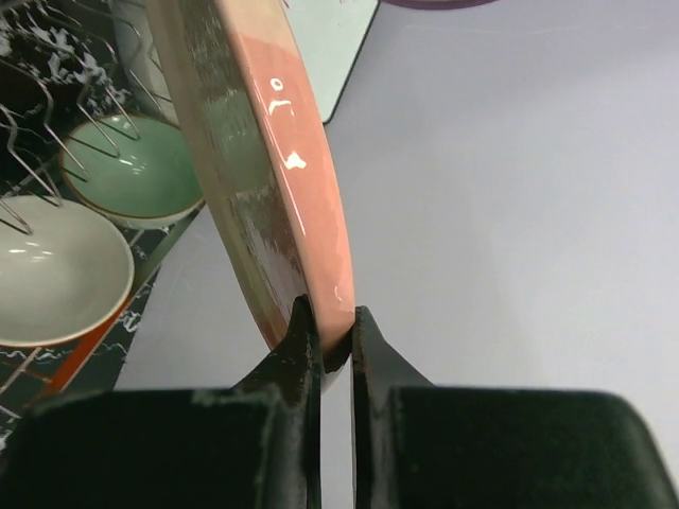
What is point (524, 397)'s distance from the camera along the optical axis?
33mm

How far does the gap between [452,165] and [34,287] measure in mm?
493

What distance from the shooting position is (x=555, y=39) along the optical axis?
0.596 metres

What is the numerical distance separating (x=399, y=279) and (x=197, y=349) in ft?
0.949

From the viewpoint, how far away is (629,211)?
1.757 ft

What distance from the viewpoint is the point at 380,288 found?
21.80 inches

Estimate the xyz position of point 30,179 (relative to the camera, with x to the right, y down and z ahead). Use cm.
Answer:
(-26.9, -6.8, 35.3)

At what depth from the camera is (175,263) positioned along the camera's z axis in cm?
59.4

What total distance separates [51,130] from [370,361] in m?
0.396

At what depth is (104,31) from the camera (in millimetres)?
386

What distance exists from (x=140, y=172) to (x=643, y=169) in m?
0.614

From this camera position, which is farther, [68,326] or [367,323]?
[68,326]

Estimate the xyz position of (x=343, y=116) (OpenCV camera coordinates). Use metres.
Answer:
(-0.001, -0.211, 0.614)

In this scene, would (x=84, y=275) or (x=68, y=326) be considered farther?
(x=84, y=275)

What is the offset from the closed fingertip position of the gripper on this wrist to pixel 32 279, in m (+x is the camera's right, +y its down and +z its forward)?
(-0.237, -0.004, 0.166)

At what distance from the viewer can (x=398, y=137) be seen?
59.6cm

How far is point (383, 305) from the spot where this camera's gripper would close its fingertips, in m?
0.405

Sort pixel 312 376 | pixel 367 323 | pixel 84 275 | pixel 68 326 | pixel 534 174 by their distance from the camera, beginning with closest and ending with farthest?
pixel 312 376
pixel 367 323
pixel 68 326
pixel 84 275
pixel 534 174

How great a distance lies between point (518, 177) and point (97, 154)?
19.69 inches

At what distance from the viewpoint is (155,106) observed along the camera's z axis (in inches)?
16.31

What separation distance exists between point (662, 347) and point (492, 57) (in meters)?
0.449

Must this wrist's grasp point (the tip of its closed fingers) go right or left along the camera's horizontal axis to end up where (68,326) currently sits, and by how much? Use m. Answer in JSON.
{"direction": "left", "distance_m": 0.200}

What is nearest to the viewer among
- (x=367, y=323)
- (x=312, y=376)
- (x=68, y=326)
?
(x=312, y=376)

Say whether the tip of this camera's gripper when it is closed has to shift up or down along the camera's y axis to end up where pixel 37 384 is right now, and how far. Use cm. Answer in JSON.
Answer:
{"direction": "down", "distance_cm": 10.8}

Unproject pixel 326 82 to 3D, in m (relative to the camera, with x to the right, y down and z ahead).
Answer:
(-0.024, -0.248, 0.580)

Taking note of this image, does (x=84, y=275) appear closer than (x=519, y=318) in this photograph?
Yes

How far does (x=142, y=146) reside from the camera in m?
0.403
